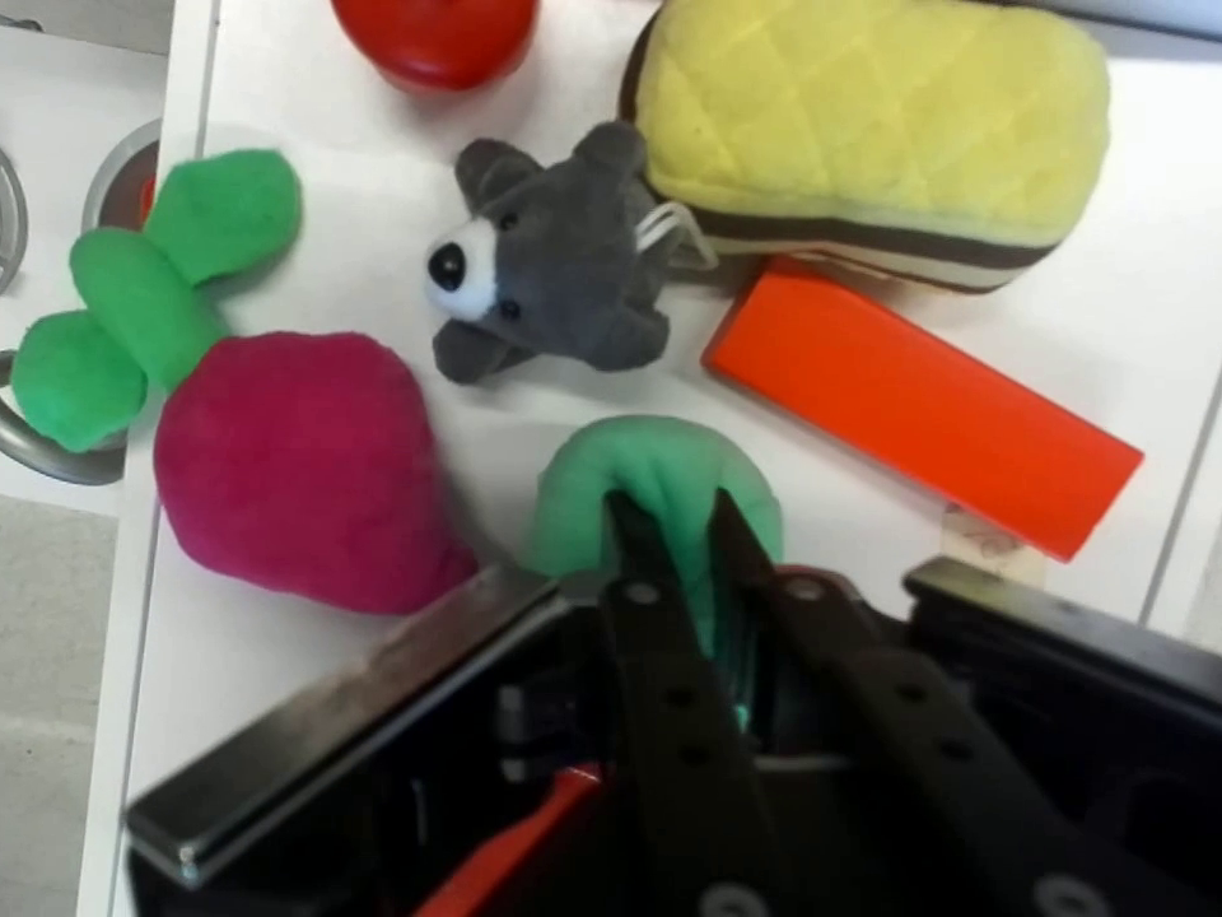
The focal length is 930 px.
To fit around the orange-red block, the fingers should spread 29 mm.
For the orange-red block versus the bowl, the deeper object is the orange-red block.
The overall length of the orange-red block works out to 92 mm.
The camera sees the green plush toy at a depth of 181 mm.
